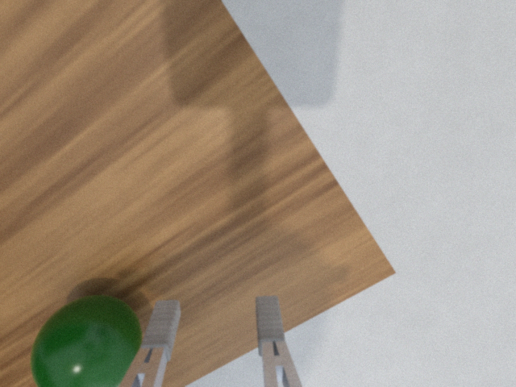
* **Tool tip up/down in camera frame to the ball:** down
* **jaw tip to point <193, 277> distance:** 0.035 metres
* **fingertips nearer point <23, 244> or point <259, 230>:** point <259, 230>
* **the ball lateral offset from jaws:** left by 0.051 metres
